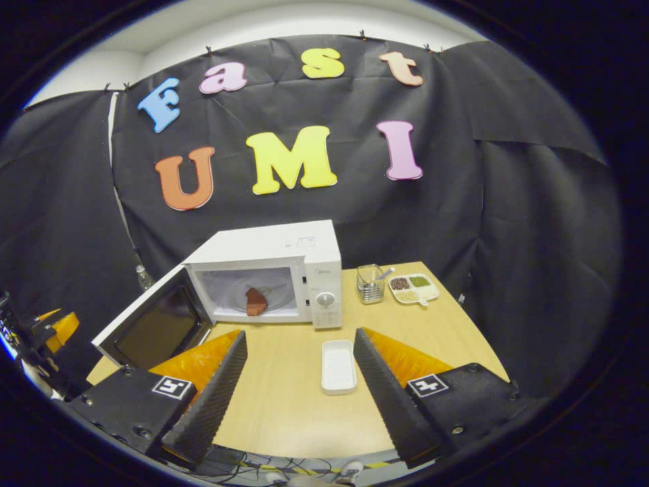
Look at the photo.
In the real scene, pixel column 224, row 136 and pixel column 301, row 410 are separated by 44.0 in, point to point.
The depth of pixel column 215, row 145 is 31.1 in.
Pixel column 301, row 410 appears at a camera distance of 12.2 in.
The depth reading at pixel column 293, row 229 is 26.7 in.
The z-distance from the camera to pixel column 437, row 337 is 18.4 in.
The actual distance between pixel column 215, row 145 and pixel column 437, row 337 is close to 45.2 in.
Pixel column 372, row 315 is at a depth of 23.7 in.
